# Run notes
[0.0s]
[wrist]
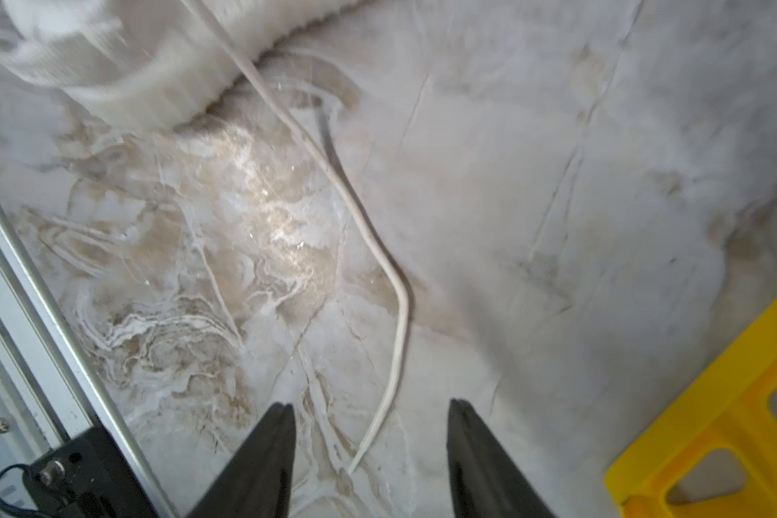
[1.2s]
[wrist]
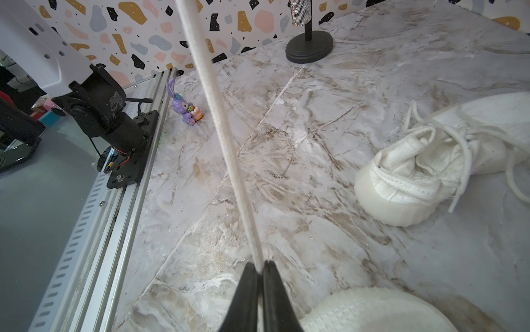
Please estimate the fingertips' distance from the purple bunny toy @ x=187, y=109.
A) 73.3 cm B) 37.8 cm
B
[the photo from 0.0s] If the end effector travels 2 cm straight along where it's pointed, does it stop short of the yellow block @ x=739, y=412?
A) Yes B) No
A
